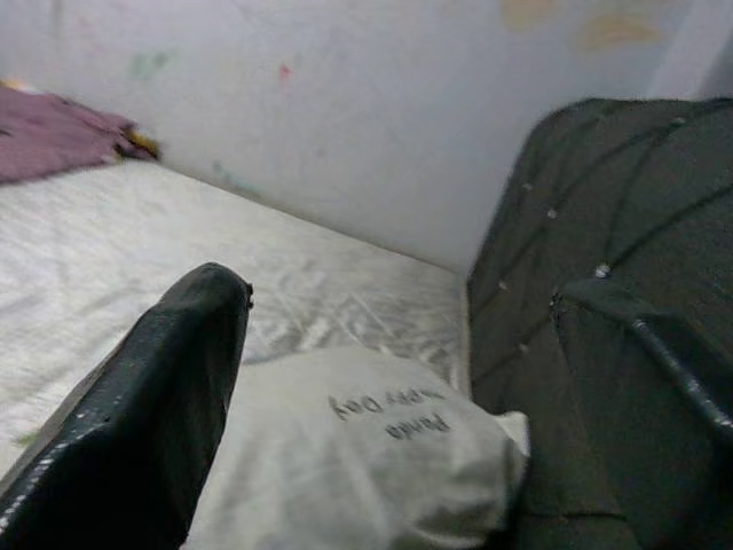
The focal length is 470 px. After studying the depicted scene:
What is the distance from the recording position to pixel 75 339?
2.270ft

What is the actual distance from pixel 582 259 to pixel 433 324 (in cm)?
51.6

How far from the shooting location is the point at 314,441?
1.374ft

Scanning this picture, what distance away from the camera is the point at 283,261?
3.693 feet

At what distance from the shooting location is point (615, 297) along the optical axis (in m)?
0.086

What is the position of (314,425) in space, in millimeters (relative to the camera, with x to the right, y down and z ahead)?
(-50, 143, 435)

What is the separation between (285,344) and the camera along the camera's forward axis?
2.756ft

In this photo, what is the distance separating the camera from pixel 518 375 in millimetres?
643

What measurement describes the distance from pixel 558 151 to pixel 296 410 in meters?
0.681

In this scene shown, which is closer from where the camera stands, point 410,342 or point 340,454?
point 340,454

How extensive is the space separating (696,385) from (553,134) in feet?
3.291

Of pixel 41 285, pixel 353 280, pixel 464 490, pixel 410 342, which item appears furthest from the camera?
pixel 353 280

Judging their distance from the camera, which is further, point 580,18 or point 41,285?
point 580,18

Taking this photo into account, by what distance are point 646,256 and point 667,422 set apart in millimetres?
426

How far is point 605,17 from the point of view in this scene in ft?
3.629

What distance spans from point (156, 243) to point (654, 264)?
93.9cm

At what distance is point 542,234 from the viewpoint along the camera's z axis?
0.769m

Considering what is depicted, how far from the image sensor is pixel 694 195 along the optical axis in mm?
406

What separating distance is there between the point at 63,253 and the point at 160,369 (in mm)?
985

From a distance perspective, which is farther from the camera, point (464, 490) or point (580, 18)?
point (580, 18)

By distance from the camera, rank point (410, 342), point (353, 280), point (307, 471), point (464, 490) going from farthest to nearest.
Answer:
point (353, 280) > point (410, 342) > point (464, 490) > point (307, 471)

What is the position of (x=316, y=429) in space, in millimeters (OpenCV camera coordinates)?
(-47, 146, 433)

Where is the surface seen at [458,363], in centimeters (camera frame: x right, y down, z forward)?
(18.2, 18.5, 93.9)
